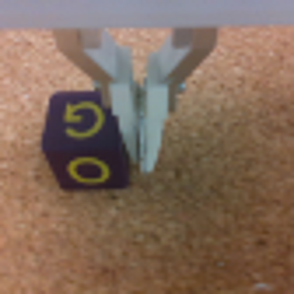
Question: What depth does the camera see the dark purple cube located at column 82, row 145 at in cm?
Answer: 23.0 centimeters

